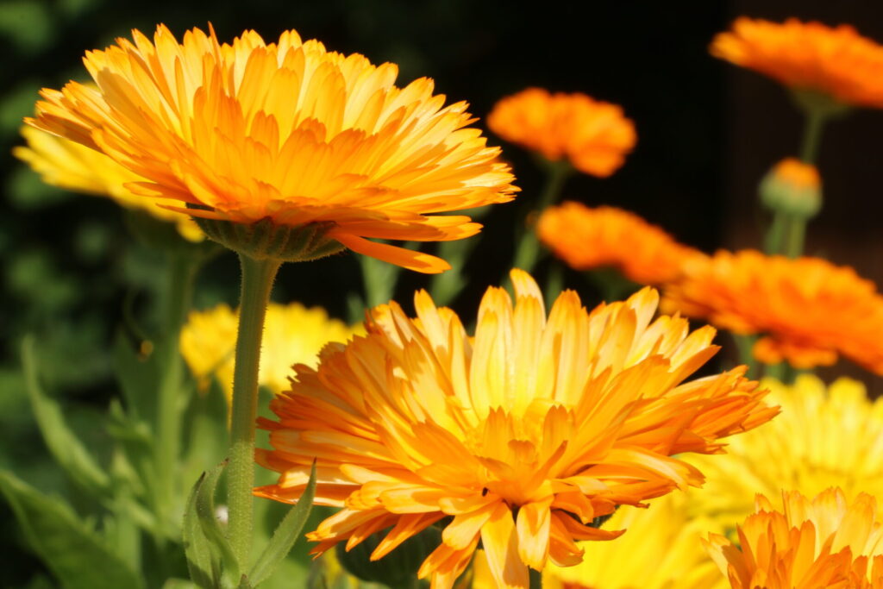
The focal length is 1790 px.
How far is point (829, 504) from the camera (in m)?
0.194
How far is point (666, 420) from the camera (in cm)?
19.3
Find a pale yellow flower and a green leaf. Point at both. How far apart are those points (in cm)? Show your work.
Pale yellow flower: pixel (92, 176), depth ≈ 30.1 cm
Green leaf: pixel (60, 431), depth ≈ 30.9 cm
Difference in the image plane ≈ 4.4 cm
Depth difference = 30.9 - 30.1 = 0.8 cm
Straight-line distance = sqrt(difference in the image plane^2 + depth difference^2) = sqrt(4.4^2 + 0.8^2) = 4.5 cm
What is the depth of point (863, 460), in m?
0.282
